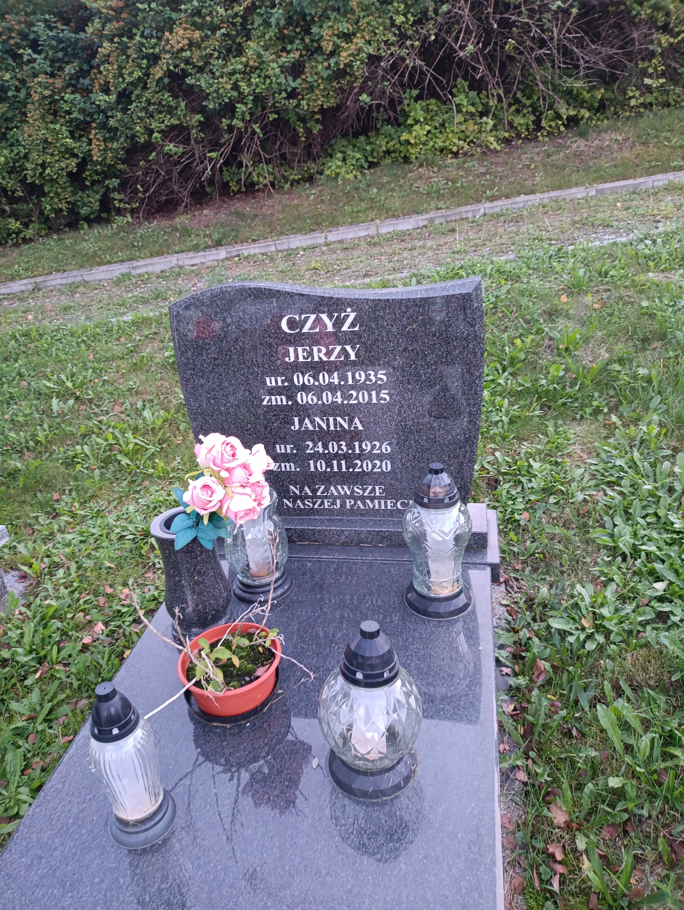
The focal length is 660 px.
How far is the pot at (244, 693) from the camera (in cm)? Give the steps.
Edges: (177, 663), (279, 662)
Real size ≈ 19.3 cm
Size in the image = sqrt((279 - 177)^2 + (663 - 662)^2) = 102 px
Depth = focal length * real size / size in the image = 660 * 19.3 / 102 = 124.9 cm
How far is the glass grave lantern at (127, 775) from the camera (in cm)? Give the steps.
Edges: (103, 682), (149, 845)
Real size ≈ 25.2 cm
Size in the image = sqrt((149 - 103)^2 + (845 - 682)^2) = 169 px
Depth = focal length * real size / size in the image = 660 * 25.2 / 169 = 98.4 cm
